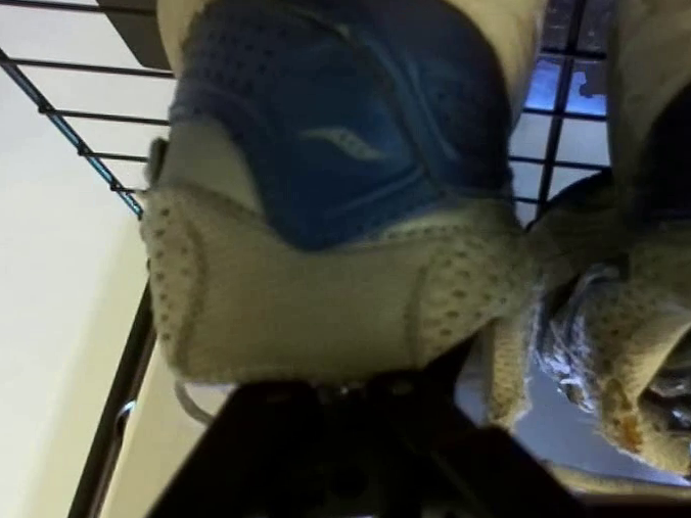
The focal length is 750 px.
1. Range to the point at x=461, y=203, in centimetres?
12.8 cm
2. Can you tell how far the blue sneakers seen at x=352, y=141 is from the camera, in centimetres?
12.4 cm
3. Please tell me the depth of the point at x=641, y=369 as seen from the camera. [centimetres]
16.0 cm
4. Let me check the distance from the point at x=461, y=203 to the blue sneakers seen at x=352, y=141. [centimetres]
2.2 cm
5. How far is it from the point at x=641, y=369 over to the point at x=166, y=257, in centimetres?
10.2 cm
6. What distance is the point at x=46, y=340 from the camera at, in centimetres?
88.9 cm
